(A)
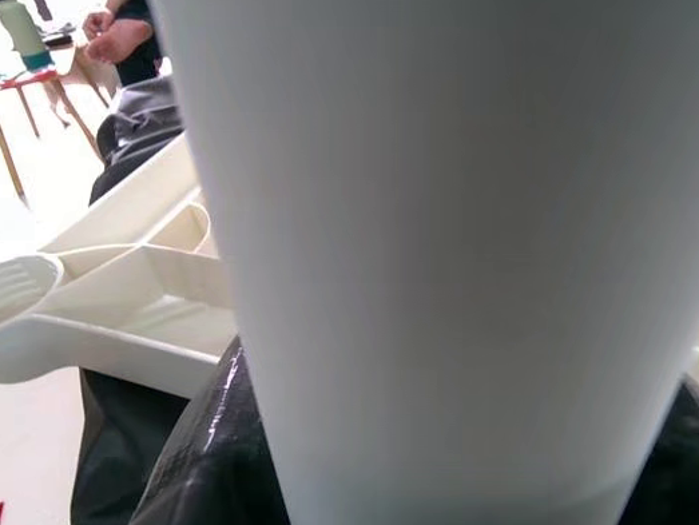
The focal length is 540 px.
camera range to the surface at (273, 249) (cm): 5.2
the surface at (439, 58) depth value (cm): 3.8
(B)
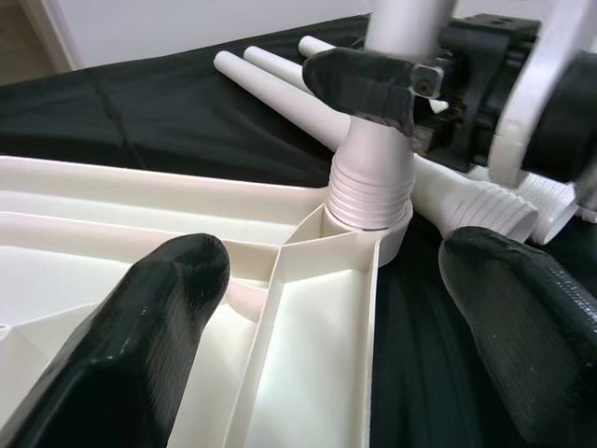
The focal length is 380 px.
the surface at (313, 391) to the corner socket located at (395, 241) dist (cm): 10.8
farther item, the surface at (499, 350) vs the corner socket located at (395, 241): corner socket located at (395, 241)
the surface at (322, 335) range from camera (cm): 22.1
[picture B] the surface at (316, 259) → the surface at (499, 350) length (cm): 17.1
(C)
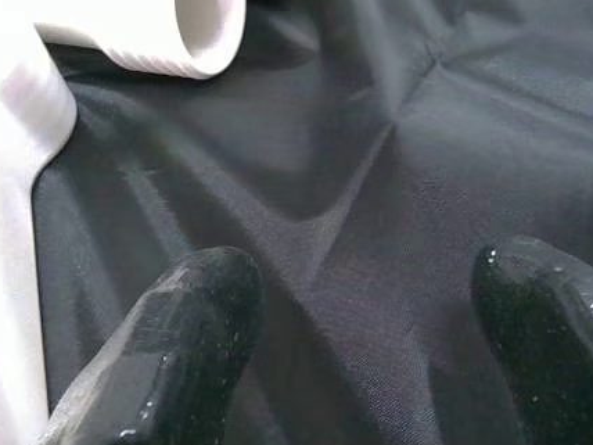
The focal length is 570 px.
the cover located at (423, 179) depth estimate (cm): 14.8
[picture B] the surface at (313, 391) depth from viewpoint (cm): 19.8
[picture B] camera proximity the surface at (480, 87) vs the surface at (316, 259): surface at (480, 87)
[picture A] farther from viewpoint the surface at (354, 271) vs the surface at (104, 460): surface at (104, 460)
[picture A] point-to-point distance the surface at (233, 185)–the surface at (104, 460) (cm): 20.9
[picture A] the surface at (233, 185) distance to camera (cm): 5.1
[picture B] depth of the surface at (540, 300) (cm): 6.6
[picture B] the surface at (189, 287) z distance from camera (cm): 7.8
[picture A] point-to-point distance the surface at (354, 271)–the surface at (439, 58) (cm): 2.0
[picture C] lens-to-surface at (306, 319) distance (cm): 12.9
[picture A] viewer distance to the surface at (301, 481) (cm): 6.1
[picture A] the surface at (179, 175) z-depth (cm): 34.0
